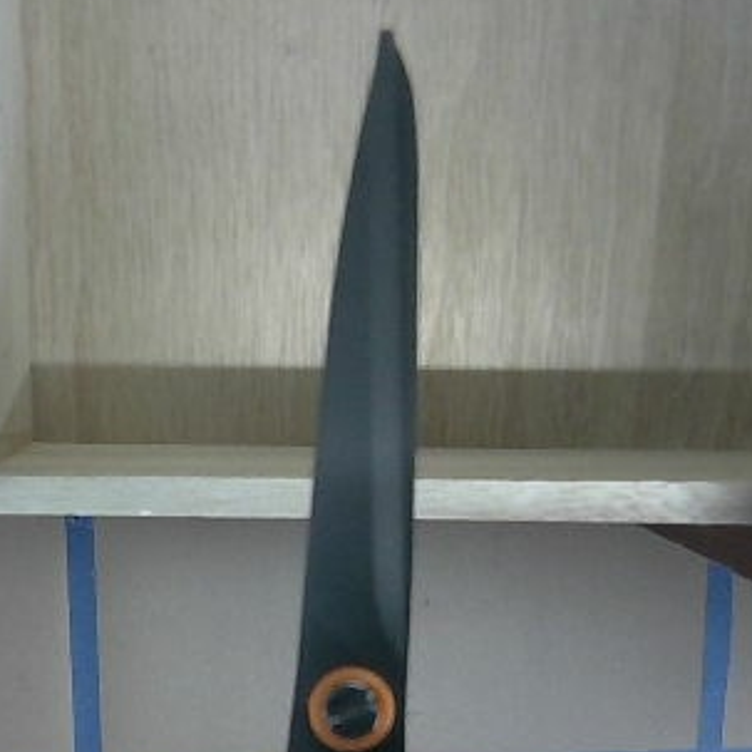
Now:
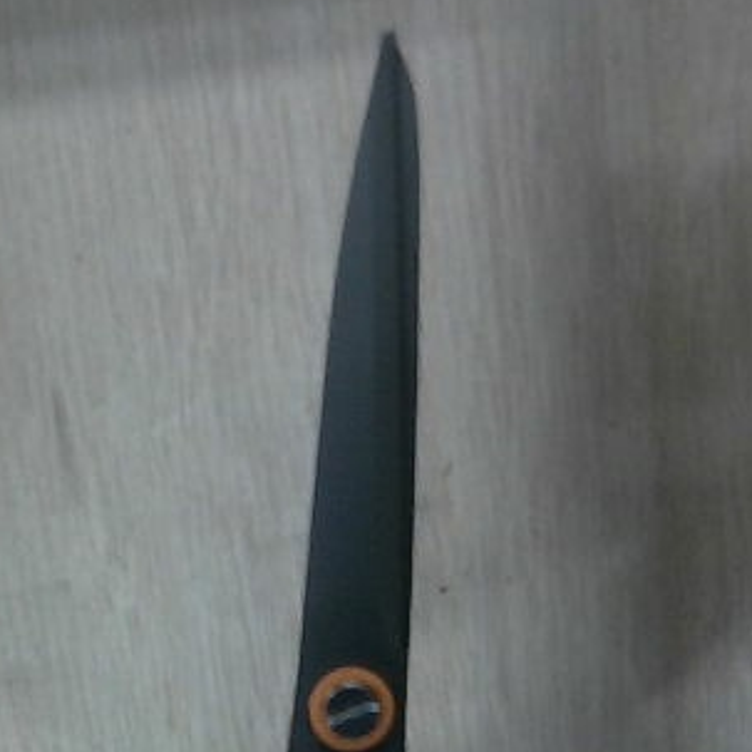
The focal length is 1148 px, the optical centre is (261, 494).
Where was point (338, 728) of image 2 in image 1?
moved
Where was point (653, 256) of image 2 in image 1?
out of view
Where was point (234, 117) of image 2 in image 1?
out of view
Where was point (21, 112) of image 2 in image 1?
out of view
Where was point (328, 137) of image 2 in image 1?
out of view
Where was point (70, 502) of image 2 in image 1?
out of view
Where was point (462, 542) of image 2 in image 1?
out of view
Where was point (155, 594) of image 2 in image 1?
out of view
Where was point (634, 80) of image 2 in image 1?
out of view
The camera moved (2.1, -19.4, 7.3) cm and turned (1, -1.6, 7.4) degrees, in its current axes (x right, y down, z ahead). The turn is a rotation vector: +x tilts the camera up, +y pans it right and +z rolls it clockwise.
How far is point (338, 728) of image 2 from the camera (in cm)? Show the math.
In image 1: it moved, so can't triangulate
Depth by eye ≈ 13.9 cm
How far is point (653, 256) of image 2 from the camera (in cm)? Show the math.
In image 1: out of view, so can't triangulate
Depth by eye ≈ 17.8 cm
